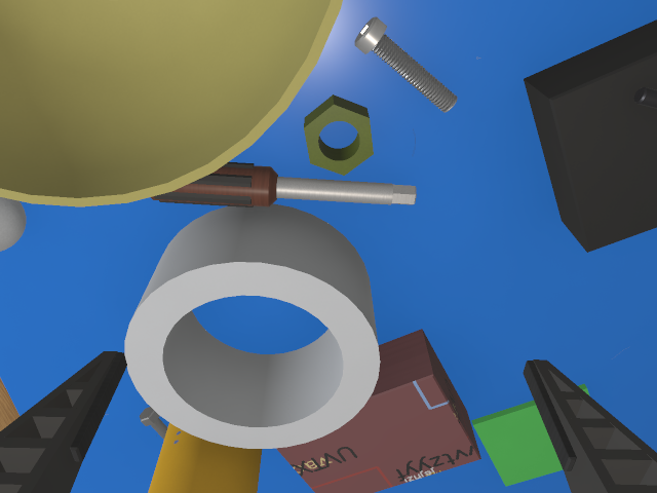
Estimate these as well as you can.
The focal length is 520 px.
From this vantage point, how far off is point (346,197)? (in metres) 0.218 m
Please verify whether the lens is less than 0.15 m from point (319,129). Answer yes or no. no
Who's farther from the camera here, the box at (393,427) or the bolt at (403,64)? the box
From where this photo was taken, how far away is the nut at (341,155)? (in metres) 0.214 m
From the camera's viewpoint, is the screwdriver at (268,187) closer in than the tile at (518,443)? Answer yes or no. yes
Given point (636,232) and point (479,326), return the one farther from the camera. point (479,326)
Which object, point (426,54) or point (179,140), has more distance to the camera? point (426,54)
